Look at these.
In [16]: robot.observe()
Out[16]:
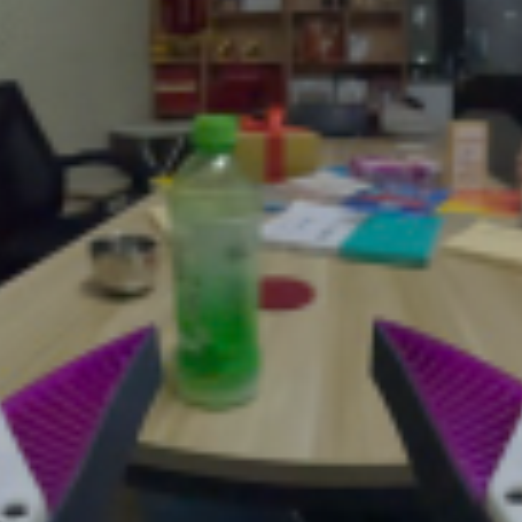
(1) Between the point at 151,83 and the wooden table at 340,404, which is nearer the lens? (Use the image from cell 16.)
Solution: the wooden table at 340,404
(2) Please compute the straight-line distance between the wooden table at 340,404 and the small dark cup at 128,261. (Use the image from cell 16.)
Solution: ~280 millimetres
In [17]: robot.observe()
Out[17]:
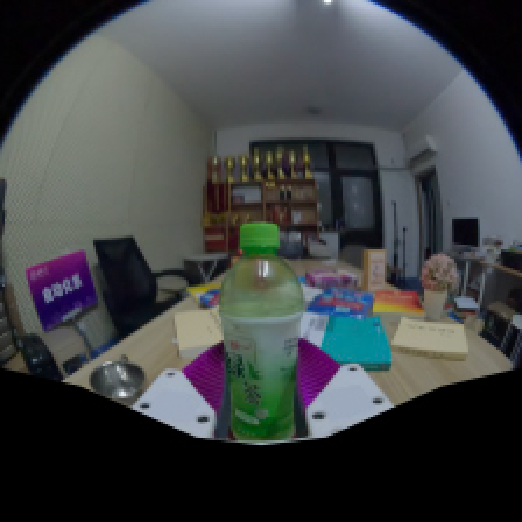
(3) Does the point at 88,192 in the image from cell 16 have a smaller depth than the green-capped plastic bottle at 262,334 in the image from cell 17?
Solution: no
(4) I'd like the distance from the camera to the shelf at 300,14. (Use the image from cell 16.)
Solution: ~3207 millimetres
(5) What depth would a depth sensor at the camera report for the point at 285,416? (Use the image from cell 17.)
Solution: ~106 millimetres
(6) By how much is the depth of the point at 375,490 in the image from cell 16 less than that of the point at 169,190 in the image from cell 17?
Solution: 1813 millimetres
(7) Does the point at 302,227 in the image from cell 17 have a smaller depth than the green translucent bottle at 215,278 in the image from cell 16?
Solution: no
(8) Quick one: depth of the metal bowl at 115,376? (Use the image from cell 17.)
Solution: ~164 millimetres
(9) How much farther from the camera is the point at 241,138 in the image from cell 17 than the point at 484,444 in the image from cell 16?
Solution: 3097 millimetres
